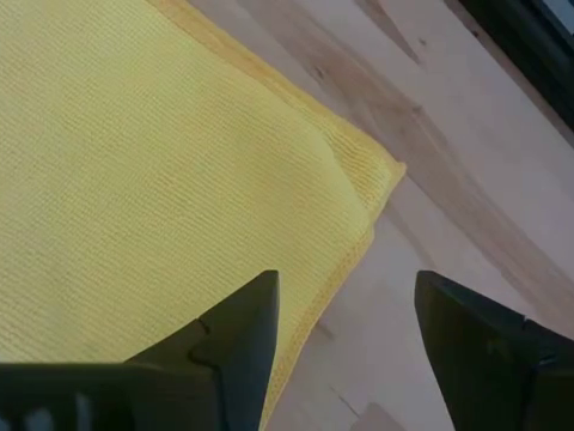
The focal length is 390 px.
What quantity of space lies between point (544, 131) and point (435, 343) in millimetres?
172

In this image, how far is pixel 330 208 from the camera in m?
0.160

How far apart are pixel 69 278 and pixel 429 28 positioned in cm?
20.0

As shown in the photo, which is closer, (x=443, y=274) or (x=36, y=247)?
(x=36, y=247)

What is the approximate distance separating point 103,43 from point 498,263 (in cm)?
20.4

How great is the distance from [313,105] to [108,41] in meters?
0.087

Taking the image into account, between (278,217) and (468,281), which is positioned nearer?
(278,217)

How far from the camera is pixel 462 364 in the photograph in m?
0.077

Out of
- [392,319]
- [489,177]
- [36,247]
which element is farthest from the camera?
[489,177]

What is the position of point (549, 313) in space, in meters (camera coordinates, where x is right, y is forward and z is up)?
(0.135, 0.189, -0.050)

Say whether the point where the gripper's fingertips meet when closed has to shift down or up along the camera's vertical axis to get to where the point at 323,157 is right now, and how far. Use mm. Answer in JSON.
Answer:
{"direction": "up", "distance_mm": 44}

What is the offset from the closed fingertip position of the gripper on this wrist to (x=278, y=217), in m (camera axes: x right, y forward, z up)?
(-0.021, 0.048, 0.019)

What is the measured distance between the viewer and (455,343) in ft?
0.262

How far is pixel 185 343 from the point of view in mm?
66

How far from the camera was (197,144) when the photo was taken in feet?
0.518

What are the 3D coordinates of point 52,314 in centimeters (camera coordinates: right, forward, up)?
(-8.4, 14.4, -3.5)

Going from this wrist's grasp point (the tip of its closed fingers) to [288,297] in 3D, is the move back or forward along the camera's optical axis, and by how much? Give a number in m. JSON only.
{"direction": "forward", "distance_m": 0.043}

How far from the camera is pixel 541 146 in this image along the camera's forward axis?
200 millimetres

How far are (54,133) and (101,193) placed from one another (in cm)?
2.9

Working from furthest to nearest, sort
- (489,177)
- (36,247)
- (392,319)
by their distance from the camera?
(489,177) > (392,319) > (36,247)

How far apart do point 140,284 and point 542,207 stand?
0.648ft

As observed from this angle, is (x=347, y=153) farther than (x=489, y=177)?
No

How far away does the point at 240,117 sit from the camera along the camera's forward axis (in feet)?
0.525

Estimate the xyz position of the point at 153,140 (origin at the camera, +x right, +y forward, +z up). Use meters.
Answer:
(-0.053, 0.159, 0.030)

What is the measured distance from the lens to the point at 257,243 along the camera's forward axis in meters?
0.153

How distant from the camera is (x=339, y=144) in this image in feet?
0.545

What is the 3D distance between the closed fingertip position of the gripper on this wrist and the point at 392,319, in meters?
0.075
